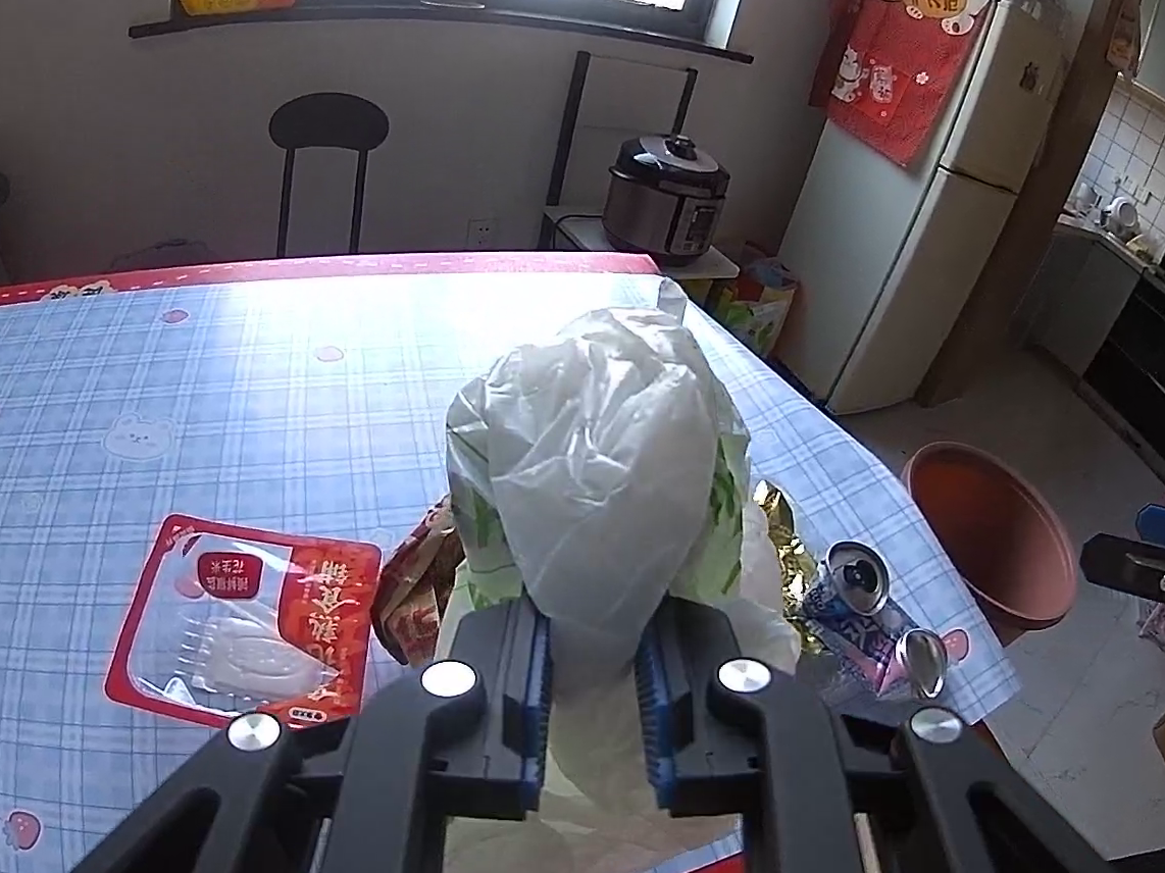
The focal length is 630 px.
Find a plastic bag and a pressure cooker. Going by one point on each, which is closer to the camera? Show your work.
Plastic bag: at (597, 457), depth: about 9.4 cm
Pressure cooker: at (665, 200), depth: about 132.7 cm
Comparison: 9.4 < 132.7
Closer: plastic bag
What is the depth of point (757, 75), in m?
1.614
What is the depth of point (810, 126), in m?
1.805
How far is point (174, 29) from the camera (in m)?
0.864
